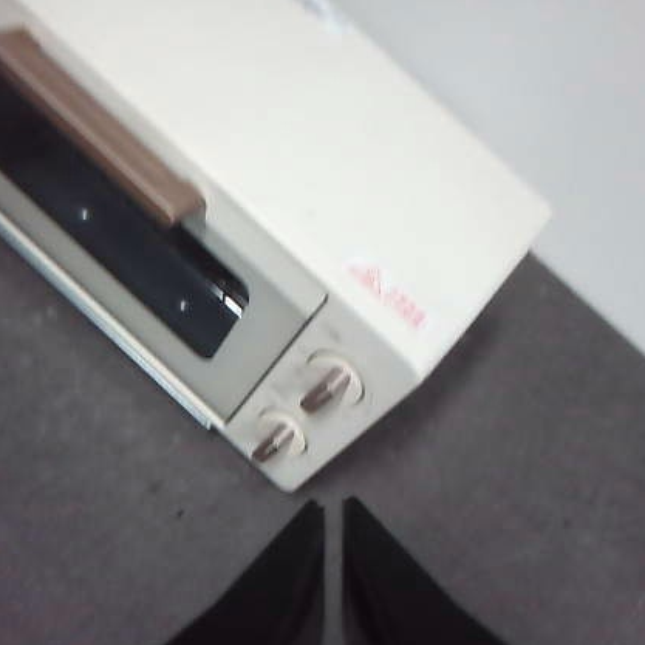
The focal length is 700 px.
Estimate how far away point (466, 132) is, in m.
0.476
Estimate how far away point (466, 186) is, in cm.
44.3
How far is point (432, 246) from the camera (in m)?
0.397
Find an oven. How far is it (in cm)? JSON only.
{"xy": [285, 153], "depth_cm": 37.9}
